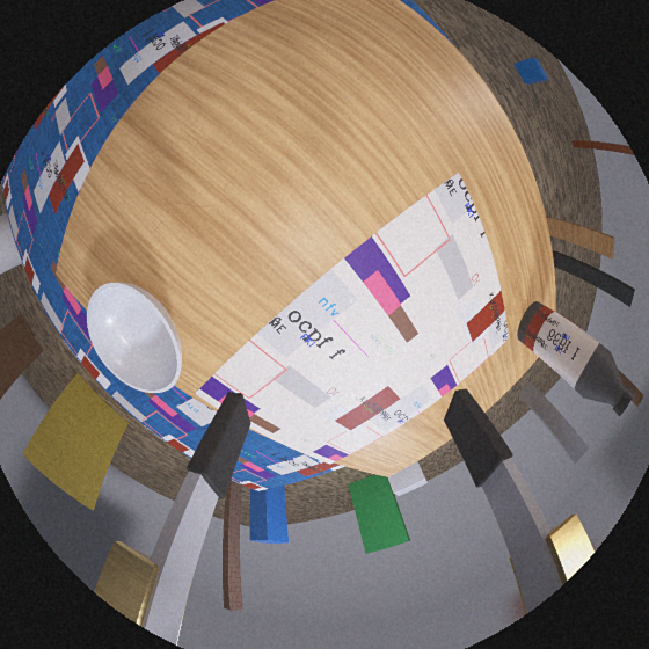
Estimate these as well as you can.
- From the camera's point of view, is point <95, 323> or the bottle located at <559, 354> farther away?
[A] the bottle located at <559, 354> [B] point <95, 323>
- [A] the bottle located at <559, 354>
- From this vantage point, how far off is the bowl located at <135, 336>?
[A] 9 centimeters [B] 14 centimeters [C] 34 centimeters [D] 22 centimeters
- [B] 14 centimeters
- Is point <291, 363> in excess of 10 centimeters from the lens?
[A] Yes [B] No
- [A] Yes
- What's the range from the camera to point <456, 190>?
[A] 30 centimeters [B] 19 centimeters [C] 13 centimeters [D] 47 centimeters
- [C] 13 centimeters
- What is the depth value of point <548, 242>?
[A] 16 centimeters [B] 11 centimeters [C] 23 centimeters
- [A] 16 centimeters
- the depth at point <323, 319>?
[A] 10 centimeters [B] 16 centimeters [C] 25 centimeters [D] 40 centimeters
- [B] 16 centimeters
- Quick one: depth of point <195, 429>?
[A] 3 centimeters [B] 11 centimeters [C] 20 centimeters [D] 6 centimeters
- [C] 20 centimeters
- What depth does the camera see point <330, 286> at?
[A] 9 centimeters [B] 24 centimeters [C] 39 centimeters [D] 15 centimeters
- [D] 15 centimeters
